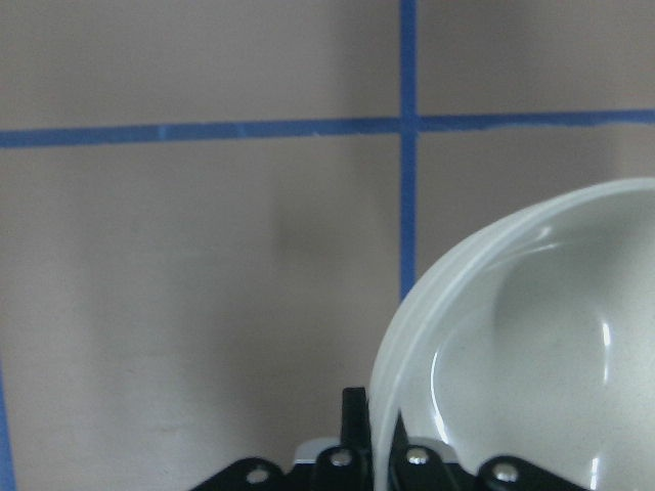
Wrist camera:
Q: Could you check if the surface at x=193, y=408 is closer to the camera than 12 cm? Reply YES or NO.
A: NO
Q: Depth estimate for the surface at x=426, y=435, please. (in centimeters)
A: Approximately 18.1 cm
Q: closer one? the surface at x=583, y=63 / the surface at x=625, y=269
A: The surface at x=625, y=269
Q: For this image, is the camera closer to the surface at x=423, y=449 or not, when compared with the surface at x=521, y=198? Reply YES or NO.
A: YES
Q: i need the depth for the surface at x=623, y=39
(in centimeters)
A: Approximately 30.1 cm
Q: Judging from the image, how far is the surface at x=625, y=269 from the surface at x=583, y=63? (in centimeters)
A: Approximately 19.2 cm
